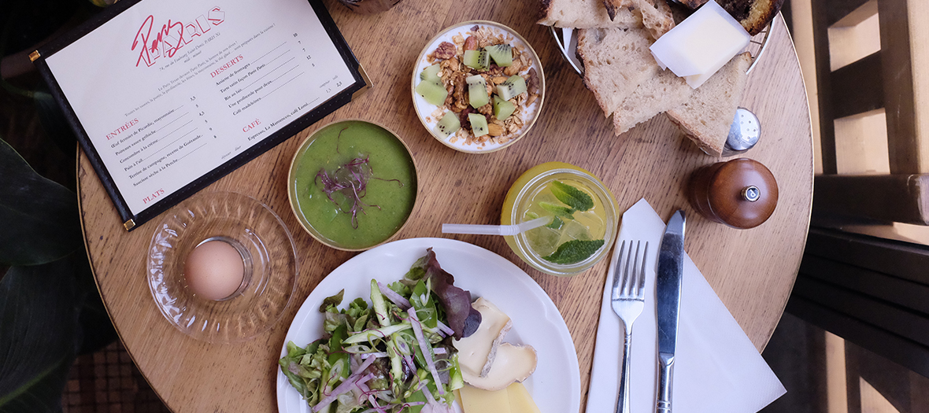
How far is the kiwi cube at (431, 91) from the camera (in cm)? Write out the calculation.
Edges: (416, 87), (445, 99)
Physical size ≈ 2.6 cm
Size in pixels = √((445 - 416)² + (99 - 87)²) = 31 px
Focal length ≈ 680 px
Distance from the camera = focal length × physical size / size in pixels = 680 × 2.6 / 31 = 57.0 cm
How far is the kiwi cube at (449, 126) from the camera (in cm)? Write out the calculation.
Edges: (454, 113), (436, 135)
Physical size ≈ 2.3 cm
Size in pixels = √((454 - 436)² + (135 - 113)²) = 28 px
Distance from the camera = focal length × physical size / size in pixels = 680 × 2.3 / 28 = 55.9 cm
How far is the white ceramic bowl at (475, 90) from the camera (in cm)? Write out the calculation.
Edges: (411, 87), (546, 87)
Physical size ≈ 10.9 cm
Size in pixels = 546 - 411 = 135 px
Distance from the camera = focal length × physical size / size in pixels = 680 × 10.9 / 135 = 54.9 cm
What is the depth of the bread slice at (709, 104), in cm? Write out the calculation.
Edges: (669, 118), (750, 53)
Physical size ≈ 8.2 cm
Size in pixels = √((750 - 669)² + (118 - 53)²) = 104 px
Distance from the camera = focal length × physical size / size in pixels = 680 × 8.2 / 104 = 53.6 cm
